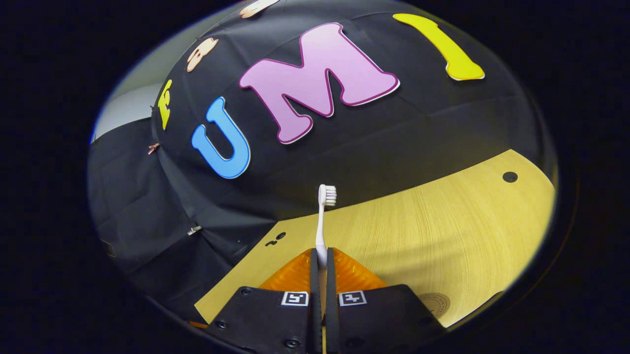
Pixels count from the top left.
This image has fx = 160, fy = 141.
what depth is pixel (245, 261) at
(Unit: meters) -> Roughly 0.523 m.
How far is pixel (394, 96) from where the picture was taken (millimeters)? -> I'd say 298 mm.
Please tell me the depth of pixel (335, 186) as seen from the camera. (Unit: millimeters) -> Pixel (335, 186) sits about 523 mm away.
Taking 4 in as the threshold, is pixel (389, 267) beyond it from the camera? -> yep
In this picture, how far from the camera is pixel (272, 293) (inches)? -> Maybe 2.5 in.
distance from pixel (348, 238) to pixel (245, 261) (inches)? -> approx 17.2 in
